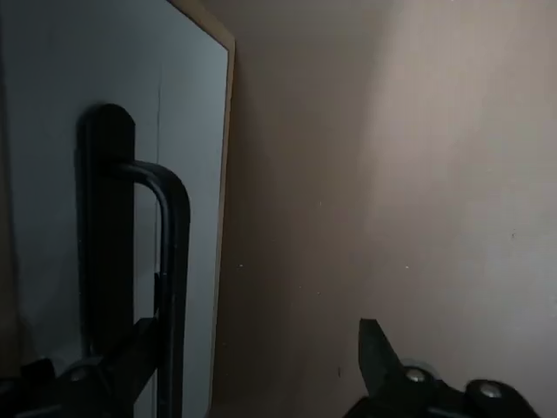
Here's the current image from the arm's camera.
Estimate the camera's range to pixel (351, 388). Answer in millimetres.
roughly 294mm
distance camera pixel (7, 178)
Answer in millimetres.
roughly 100mm
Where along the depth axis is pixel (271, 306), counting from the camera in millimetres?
roughly 295mm
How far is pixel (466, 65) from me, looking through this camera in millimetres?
roughly 232mm
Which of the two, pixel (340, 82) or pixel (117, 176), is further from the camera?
pixel (340, 82)
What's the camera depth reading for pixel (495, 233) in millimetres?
roughly 247mm
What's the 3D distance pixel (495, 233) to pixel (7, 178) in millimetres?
roughly 283mm
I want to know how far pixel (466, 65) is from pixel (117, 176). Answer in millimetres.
roughly 235mm
